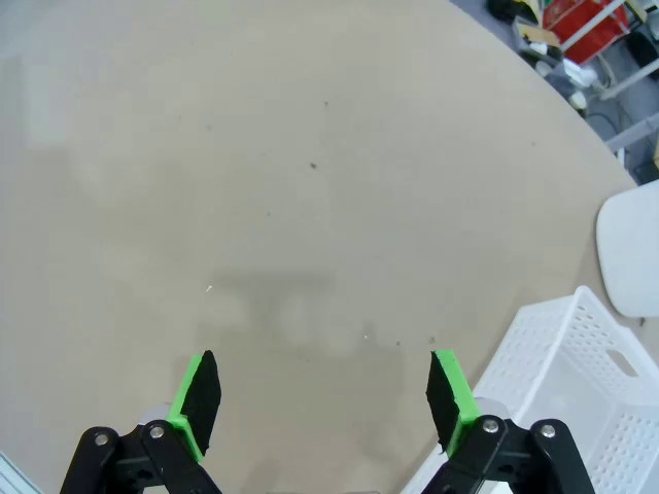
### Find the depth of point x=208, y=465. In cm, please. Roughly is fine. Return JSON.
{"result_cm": 22}

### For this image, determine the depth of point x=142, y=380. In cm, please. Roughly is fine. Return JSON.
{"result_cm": 22}

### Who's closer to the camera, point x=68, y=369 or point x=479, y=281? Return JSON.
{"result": "point x=68, y=369"}

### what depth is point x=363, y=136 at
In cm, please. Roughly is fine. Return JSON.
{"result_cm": 27}

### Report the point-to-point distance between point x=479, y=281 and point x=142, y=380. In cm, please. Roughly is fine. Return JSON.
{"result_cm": 26}

